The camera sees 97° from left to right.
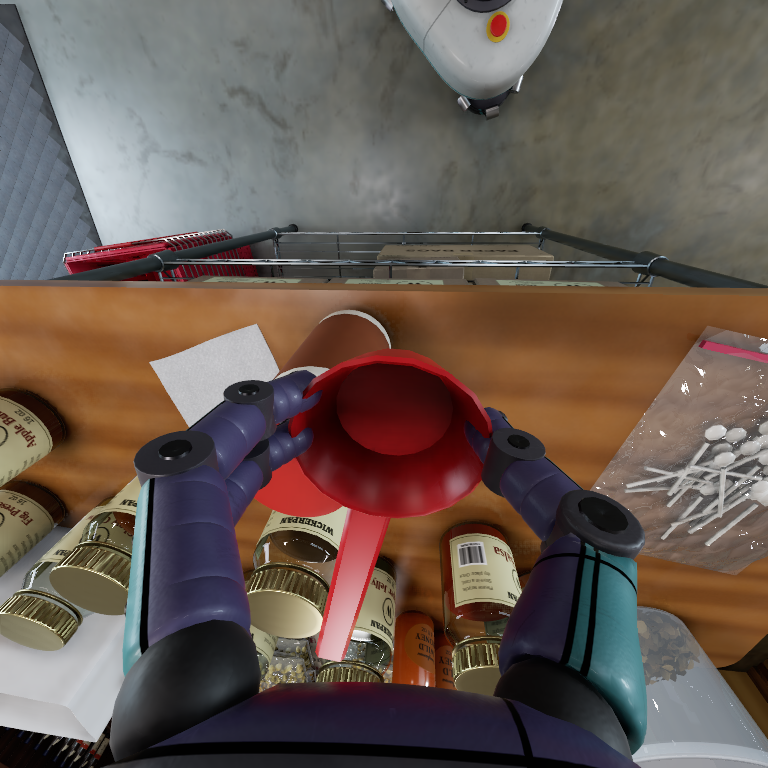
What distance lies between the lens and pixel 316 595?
0.754ft

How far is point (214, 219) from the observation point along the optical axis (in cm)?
120.4

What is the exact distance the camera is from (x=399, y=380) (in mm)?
99

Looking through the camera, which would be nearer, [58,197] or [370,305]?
[370,305]

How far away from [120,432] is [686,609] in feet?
2.10

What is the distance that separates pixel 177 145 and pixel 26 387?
116.0cm

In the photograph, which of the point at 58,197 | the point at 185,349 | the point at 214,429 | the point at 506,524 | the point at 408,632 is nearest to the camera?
the point at 214,429

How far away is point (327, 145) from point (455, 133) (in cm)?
39.7

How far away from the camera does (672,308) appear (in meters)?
0.23

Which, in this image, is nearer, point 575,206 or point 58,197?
point 575,206

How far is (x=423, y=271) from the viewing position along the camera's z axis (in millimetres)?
703

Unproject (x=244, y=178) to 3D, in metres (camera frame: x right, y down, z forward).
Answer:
(-0.467, -0.688, 1.132)

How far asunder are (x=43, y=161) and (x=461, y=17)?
4.604 ft

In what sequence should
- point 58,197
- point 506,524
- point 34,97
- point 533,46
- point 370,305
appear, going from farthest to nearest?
point 58,197, point 34,97, point 533,46, point 506,524, point 370,305

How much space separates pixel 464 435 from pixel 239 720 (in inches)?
3.09

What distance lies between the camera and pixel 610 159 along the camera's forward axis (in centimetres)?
101.6

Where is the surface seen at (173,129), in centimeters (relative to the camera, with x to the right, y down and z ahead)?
(-67.5, -81.6, 108.4)

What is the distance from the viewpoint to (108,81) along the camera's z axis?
1.04 meters

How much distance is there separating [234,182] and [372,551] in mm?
1359

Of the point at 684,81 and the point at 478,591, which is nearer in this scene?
the point at 478,591

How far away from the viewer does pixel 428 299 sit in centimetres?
24.3

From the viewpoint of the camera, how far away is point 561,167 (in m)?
1.04

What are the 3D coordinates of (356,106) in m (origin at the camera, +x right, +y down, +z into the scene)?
(-0.082, -0.831, 1.012)
